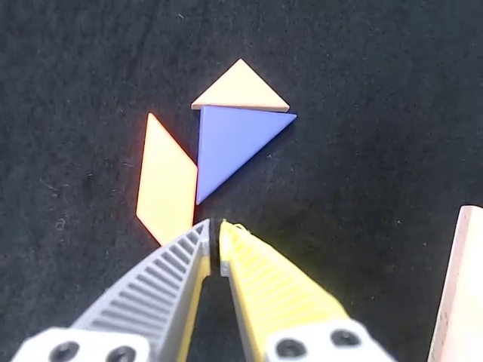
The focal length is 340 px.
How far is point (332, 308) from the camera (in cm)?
8.6
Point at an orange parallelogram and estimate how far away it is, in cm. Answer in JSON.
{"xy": [164, 182], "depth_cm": 15.9}
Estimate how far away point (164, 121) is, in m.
0.168
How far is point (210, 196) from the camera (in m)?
0.166
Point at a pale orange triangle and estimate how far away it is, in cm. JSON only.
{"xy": [241, 90], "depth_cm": 16.9}
